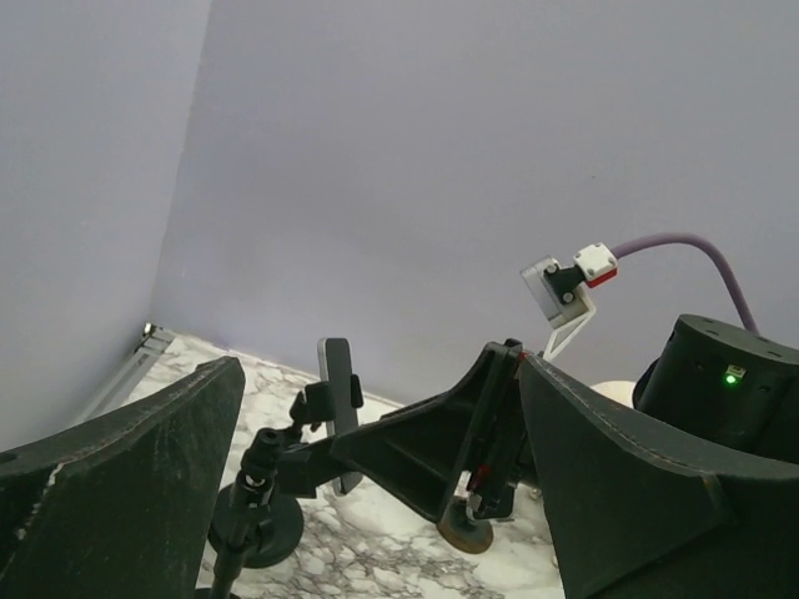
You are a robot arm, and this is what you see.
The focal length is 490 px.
**Please say distance from gripper finger tip until the phone at 333,350.**
The phone at 333,350 is 13.0 inches away.

